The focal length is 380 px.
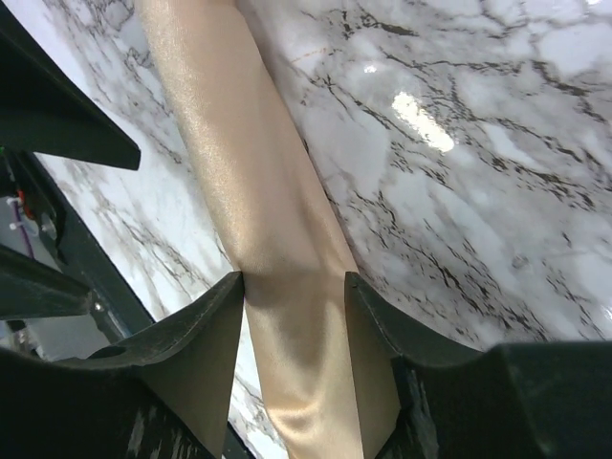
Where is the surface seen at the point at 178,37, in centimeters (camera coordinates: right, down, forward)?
(-4.8, -7.1, 13.6)

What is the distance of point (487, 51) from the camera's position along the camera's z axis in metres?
0.108

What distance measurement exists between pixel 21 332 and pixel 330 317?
0.868m

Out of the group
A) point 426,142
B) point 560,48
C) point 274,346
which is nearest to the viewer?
point 560,48

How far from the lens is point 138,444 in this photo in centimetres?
6.3

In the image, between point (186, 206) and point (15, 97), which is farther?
point (186, 206)

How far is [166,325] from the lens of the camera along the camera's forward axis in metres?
0.093

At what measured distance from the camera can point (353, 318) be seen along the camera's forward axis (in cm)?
11.9

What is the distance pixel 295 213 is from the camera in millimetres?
152

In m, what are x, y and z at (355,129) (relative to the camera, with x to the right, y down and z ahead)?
(0.018, -0.039, 0.143)

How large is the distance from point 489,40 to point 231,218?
0.103m

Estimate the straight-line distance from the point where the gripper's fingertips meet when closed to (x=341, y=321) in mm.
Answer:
30

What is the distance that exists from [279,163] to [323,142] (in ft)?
0.068

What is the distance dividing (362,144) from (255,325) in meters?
0.086

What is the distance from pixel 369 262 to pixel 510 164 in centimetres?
6.8

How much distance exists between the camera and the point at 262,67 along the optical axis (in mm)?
152

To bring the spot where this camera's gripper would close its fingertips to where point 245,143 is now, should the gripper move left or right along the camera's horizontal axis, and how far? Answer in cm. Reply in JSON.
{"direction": "left", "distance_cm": 1.8}

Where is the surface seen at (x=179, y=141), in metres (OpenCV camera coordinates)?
(-0.074, -0.052, 0.215)

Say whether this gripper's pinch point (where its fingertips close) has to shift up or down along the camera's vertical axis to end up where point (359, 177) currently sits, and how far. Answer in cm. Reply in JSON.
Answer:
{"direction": "up", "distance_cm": 4.1}

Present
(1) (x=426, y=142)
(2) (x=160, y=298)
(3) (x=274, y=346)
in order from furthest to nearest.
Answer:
(2) (x=160, y=298) > (3) (x=274, y=346) > (1) (x=426, y=142)

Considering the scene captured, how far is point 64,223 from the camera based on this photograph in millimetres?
392

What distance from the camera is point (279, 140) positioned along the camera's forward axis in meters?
0.152

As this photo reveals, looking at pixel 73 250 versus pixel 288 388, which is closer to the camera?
pixel 288 388

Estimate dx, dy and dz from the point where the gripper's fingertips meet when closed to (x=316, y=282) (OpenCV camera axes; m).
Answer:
(0.009, 0.001, 0.006)

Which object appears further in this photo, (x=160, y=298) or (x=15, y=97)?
(x=160, y=298)

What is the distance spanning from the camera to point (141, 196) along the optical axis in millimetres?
267

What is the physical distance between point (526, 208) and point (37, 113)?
18.7cm
